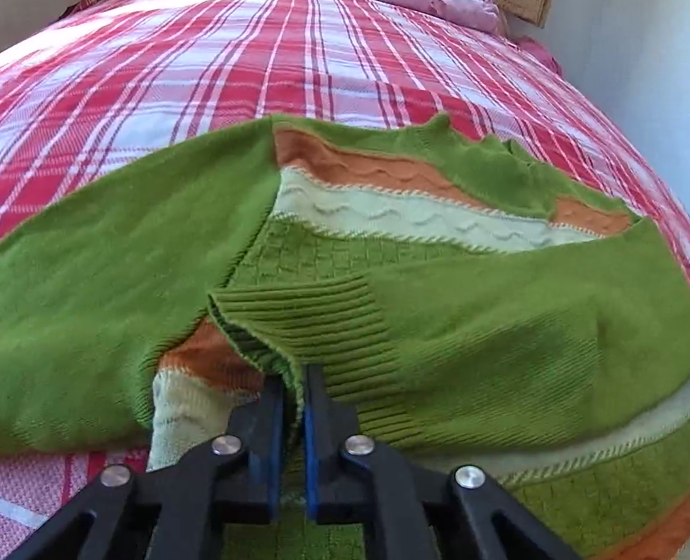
- nearer the camera? the point at (256, 360) or the point at (555, 60)
- the point at (256, 360)
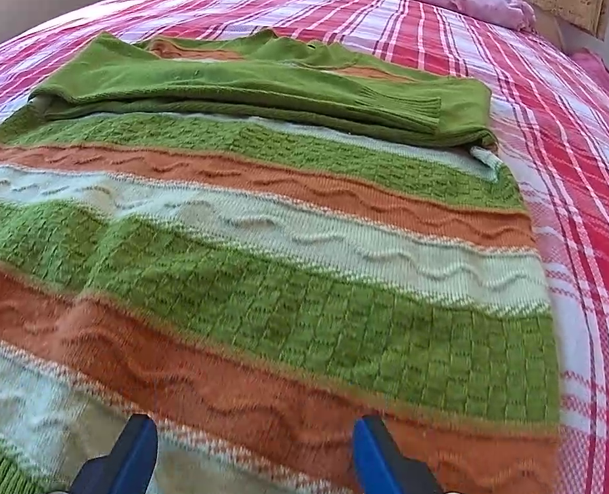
- nearer the camera? the point at (58, 226) or the point at (52, 462)
- the point at (52, 462)
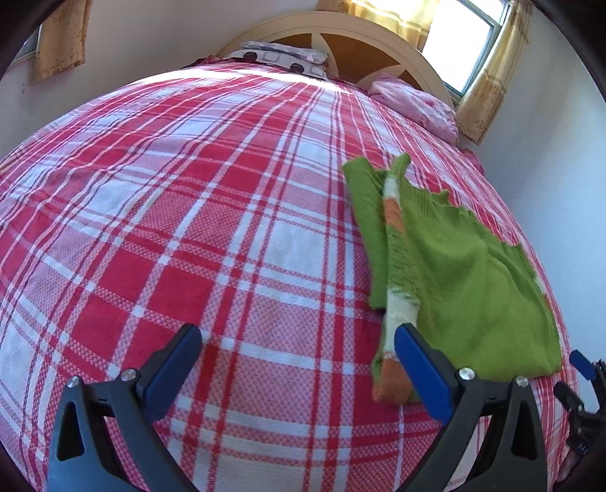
- nearer the camera? the point at (226, 313) or the point at (303, 220)
- the point at (226, 313)
